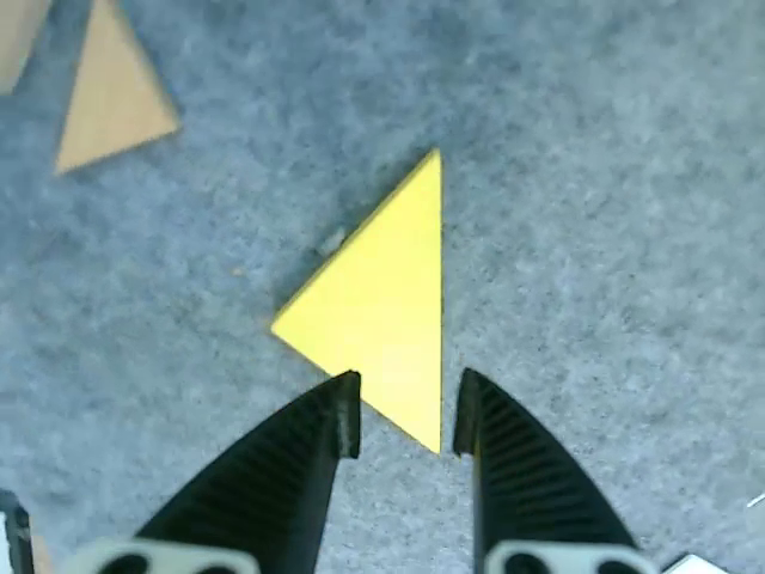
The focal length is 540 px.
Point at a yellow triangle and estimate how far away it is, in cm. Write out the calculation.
Location: (383, 288)
Endpoints: (290, 300), (443, 302)
Size in pixels = √((443 - 290)² + (302 - 300)²) = 153 px
Actual size ≈ 4.4 cm
Distance from the camera = focal length × actual size / size in pixels = 540 × 4.4 / 153 = 15.5 cm
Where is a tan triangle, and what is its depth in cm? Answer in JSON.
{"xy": [109, 97], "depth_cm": 13.2}
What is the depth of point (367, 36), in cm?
13.4
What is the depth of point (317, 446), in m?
0.099
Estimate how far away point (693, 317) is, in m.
0.164
